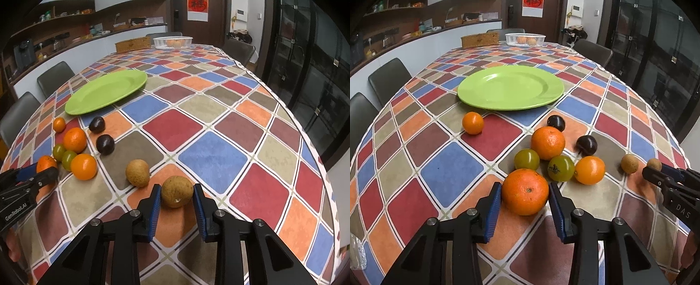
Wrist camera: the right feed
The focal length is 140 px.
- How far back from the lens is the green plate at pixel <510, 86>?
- 28.3 centimeters.
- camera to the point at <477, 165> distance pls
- 15.7 centimeters.
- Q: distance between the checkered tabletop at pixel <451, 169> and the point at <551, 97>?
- 19.2 centimeters.
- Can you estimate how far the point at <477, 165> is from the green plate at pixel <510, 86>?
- 19.5 centimeters.
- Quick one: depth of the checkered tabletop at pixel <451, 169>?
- 15.1 centimeters.
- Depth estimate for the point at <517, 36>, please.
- 64.3 centimeters.
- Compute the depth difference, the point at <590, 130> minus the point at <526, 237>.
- 10.2 centimeters.
